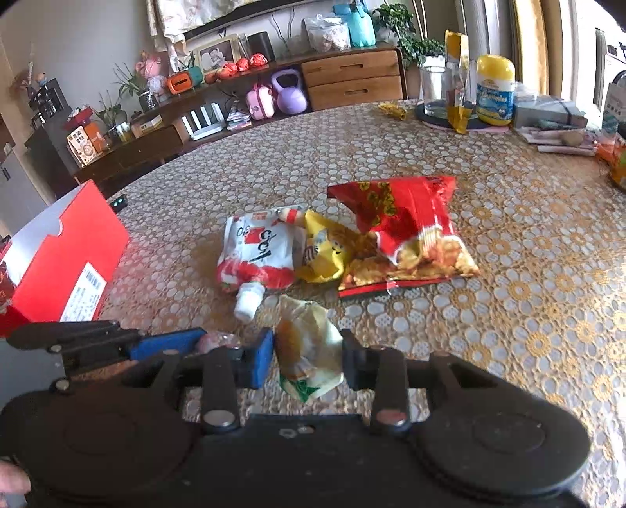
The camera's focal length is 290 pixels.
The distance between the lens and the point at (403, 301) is 20 cm.
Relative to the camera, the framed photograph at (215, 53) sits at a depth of 145 cm.
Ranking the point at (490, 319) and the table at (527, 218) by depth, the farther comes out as the table at (527, 218).
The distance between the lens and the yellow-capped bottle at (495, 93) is 30 cm.
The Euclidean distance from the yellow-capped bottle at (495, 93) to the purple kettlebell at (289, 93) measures 134 cm.
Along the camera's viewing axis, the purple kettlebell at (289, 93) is 139 cm out.
